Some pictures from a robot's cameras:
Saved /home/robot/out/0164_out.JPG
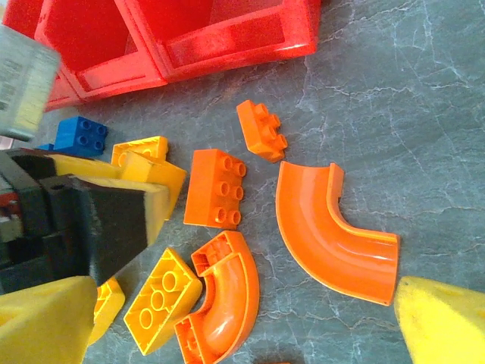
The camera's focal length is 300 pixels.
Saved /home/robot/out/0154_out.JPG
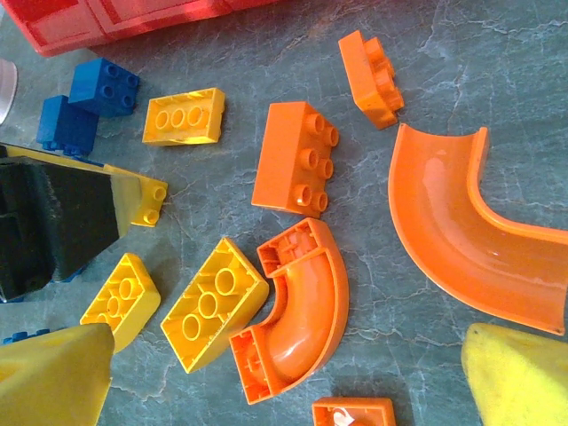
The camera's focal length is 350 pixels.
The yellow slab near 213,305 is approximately four centimetres in width.
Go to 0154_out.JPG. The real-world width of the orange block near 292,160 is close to four centimetres.
